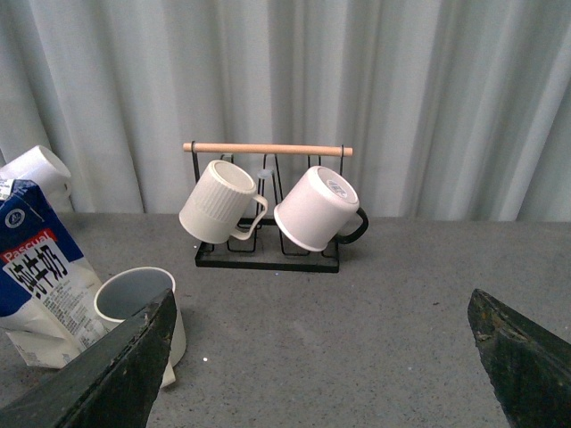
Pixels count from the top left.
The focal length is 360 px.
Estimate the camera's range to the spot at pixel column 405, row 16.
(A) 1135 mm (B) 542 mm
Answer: (B) 542 mm
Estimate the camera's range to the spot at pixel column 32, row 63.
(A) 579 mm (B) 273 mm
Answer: (A) 579 mm
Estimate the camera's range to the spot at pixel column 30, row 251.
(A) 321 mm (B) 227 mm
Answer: (A) 321 mm
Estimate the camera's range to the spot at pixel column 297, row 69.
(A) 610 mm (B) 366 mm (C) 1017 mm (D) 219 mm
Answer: (A) 610 mm
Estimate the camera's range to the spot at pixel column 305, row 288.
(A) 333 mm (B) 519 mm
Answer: (B) 519 mm
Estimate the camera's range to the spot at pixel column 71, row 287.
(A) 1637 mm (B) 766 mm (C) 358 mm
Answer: (C) 358 mm
